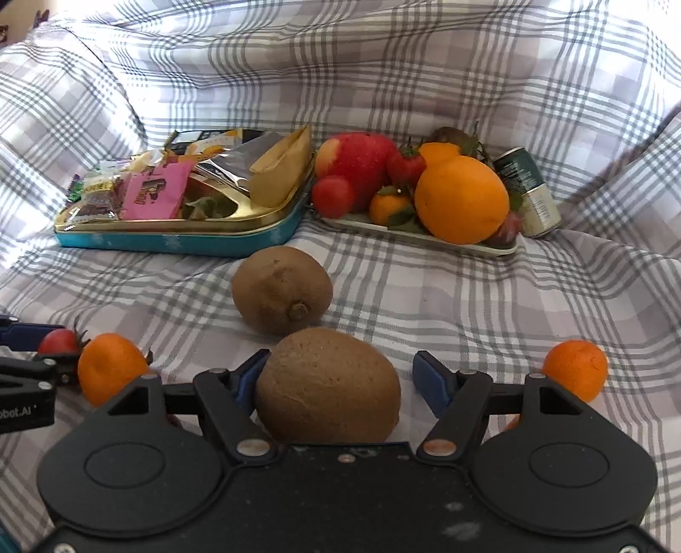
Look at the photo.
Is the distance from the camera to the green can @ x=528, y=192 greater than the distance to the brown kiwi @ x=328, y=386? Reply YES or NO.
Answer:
YES
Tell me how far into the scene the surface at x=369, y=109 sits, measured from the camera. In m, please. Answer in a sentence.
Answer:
The camera is separated from the surface at x=369, y=109 by 0.338 meters.
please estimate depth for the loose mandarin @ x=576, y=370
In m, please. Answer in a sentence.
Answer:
Relative to the camera, the loose mandarin @ x=576, y=370 sits at a depth of 0.127 meters.
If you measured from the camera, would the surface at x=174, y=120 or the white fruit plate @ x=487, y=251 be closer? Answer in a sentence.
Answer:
Between the surface at x=174, y=120 and the white fruit plate @ x=487, y=251, the lens is nearest to the white fruit plate @ x=487, y=251.
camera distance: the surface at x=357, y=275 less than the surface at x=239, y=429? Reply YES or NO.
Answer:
NO
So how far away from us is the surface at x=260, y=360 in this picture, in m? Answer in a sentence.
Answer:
The surface at x=260, y=360 appears at a camera distance of 0.116 meters.
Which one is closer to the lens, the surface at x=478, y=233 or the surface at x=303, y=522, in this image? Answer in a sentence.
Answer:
Of the surface at x=478, y=233 and the surface at x=303, y=522, the camera is closer to the surface at x=303, y=522.
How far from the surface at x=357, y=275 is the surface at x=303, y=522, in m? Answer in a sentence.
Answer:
The surface at x=357, y=275 lies at a distance from the surface at x=303, y=522 of about 0.189 meters.
